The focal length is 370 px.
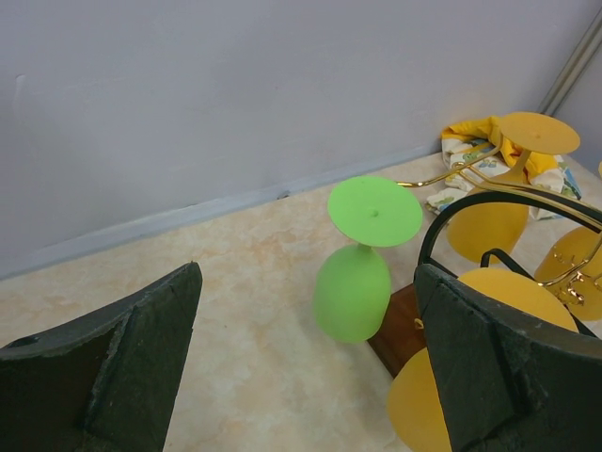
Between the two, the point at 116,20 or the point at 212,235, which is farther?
the point at 212,235

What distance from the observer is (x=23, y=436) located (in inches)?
2.46

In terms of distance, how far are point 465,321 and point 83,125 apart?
487 millimetres

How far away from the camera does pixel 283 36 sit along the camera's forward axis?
468 millimetres

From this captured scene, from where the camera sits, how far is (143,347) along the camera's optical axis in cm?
9.9

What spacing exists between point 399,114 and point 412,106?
2.8 cm

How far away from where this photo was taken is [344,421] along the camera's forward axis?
421 millimetres

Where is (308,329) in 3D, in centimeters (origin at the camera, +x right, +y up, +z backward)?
(0.4, -13.7, -49.1)

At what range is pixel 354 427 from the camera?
418 millimetres

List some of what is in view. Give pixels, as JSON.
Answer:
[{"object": "light green wine glass", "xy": [362, 273]}]

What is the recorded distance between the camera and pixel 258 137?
568 millimetres

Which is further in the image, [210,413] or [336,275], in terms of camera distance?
[210,413]

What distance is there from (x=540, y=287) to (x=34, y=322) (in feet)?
1.85

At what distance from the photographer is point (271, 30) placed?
457 mm

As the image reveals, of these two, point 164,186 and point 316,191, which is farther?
point 316,191

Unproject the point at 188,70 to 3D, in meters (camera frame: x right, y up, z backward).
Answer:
(-0.144, 0.192, -0.449)

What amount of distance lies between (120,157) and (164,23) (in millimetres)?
188

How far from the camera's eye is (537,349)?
0.07 meters
